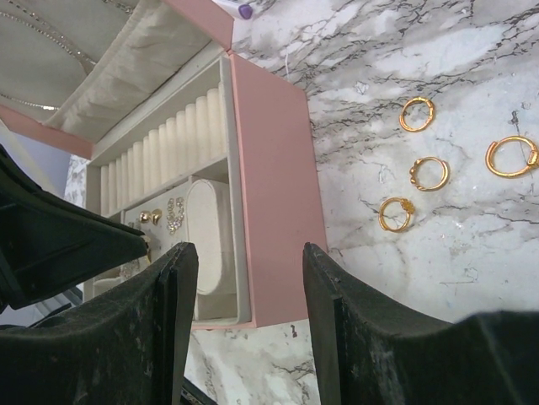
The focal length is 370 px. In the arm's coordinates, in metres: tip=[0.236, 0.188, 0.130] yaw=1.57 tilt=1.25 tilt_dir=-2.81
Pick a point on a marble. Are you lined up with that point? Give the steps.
Marble: pixel (505, 245)
Spot straight below the gripper: (384, 264)
Offset right in the picture ≈ 0.066 m
Offset up in the picture ≈ 0.006 m
Picture right, in the arm's axes = (cos(yaw), sin(yaw)) = (cos(1.57), sin(1.57)) = (0.001, 1.000)
Picture up, in the arm's axes = (-sin(yaw), cos(yaw)) = (-1.000, 0.001)
Move = offset right × picture right + offset up × picture up = 0.066 × (0.001, 1.000) + 0.006 × (-1.000, 0.001) = (-0.006, 0.066) m
Target = tip + move = (0.236, 0.188) + (-0.006, 0.066) = (0.230, 0.254) m
Length of the move = √((-0.006)² + 0.066²) = 0.066 m
Lined up (within 0.02 m)? 0.066 ≥ 0.02, so no
